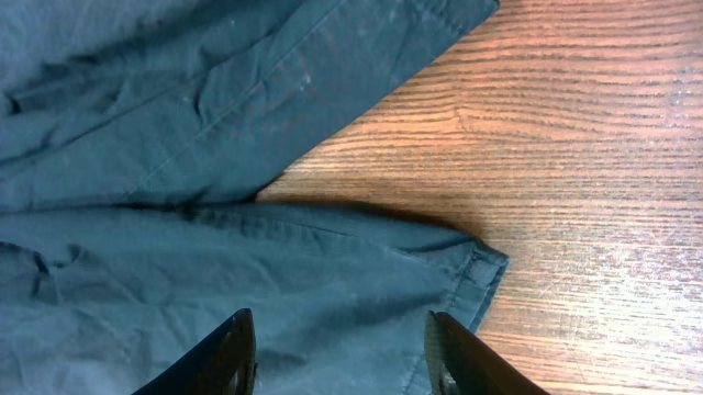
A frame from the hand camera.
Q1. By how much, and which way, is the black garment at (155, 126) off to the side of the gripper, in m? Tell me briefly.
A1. It's 0.09m left.

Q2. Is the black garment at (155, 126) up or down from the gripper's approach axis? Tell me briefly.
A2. Move up.

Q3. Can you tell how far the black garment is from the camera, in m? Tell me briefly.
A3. Maybe 0.17m.

